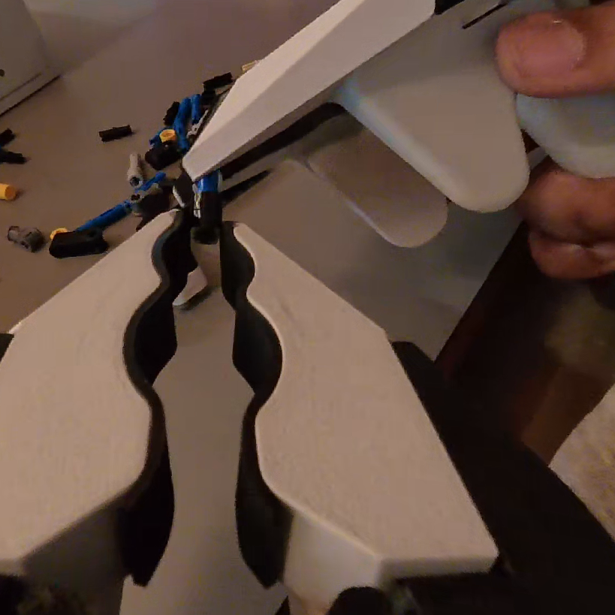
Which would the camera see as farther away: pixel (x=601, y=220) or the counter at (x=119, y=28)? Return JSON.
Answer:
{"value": "counter at (x=119, y=28)"}
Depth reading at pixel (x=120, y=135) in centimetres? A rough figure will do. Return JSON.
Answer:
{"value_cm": 29}
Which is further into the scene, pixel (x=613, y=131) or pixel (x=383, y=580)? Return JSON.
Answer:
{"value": "pixel (x=613, y=131)"}
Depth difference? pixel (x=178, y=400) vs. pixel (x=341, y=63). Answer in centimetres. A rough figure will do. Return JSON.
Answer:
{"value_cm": 5}
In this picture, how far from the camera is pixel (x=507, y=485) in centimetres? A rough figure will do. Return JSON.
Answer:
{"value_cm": 8}
